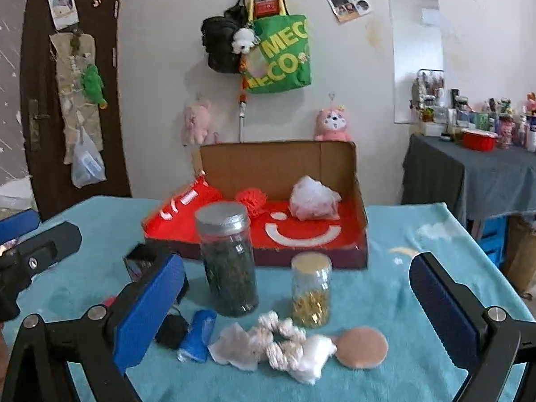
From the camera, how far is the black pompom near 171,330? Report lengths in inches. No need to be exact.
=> 9 inches
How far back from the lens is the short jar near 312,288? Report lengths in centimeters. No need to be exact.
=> 26 centimeters
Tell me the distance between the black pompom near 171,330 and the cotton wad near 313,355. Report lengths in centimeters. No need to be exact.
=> 15 centimeters
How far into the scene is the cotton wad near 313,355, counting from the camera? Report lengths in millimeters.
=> 210 millimeters
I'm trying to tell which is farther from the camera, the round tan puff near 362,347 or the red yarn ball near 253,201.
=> The red yarn ball
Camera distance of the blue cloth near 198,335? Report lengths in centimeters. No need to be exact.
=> 24 centimeters
